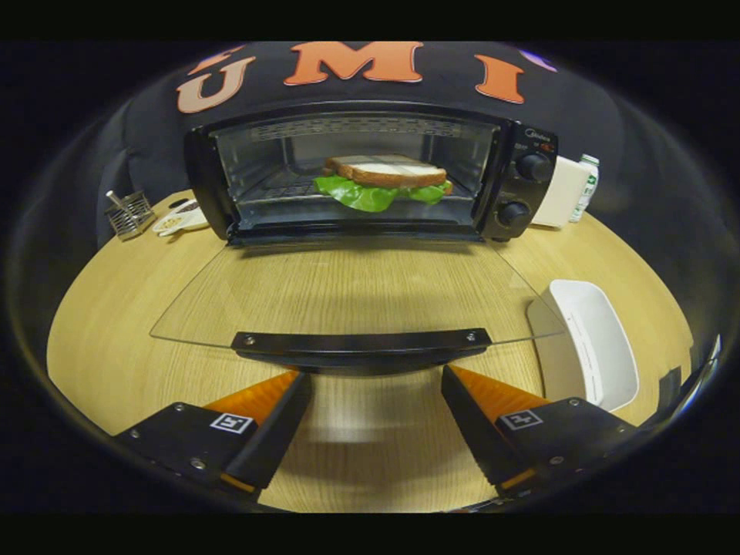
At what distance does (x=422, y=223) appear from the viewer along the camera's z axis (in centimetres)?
27.6

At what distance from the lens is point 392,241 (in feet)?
0.959

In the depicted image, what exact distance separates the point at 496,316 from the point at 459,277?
0.203 feet

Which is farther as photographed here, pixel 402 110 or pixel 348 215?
pixel 348 215

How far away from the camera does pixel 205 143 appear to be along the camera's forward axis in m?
0.183

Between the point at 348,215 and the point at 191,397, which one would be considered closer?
the point at 191,397

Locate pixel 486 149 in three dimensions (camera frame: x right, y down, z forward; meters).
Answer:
(0.116, -0.150, 0.204)

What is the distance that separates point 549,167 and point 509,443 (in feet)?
0.872

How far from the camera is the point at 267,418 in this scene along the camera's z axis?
0.280 ft

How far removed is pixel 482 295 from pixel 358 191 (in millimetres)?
166

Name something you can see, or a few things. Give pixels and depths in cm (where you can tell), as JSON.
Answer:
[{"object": "black toaster oven", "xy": [527, 189], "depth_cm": 21.0}, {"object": "white tray", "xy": [597, 344]}, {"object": "small dish", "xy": [180, 218], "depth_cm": 39.3}, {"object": "wire holder", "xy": [129, 214]}, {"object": "small bottle", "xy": [590, 186]}]

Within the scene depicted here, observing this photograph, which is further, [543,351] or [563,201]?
[563,201]

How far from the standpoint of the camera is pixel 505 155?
19.1 centimetres

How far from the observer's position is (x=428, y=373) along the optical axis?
165 millimetres

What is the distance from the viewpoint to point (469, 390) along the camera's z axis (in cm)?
10.9

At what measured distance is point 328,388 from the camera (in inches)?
6.22

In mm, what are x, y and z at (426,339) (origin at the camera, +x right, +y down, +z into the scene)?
(36, 45, 154)

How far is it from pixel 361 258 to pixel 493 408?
0.699 feet
